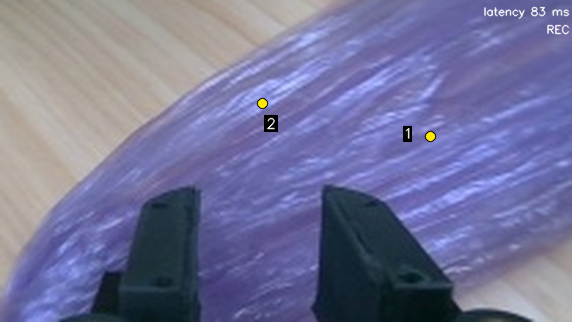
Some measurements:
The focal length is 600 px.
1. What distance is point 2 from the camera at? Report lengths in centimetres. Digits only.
16.8
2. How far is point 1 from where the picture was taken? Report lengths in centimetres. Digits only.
17.0
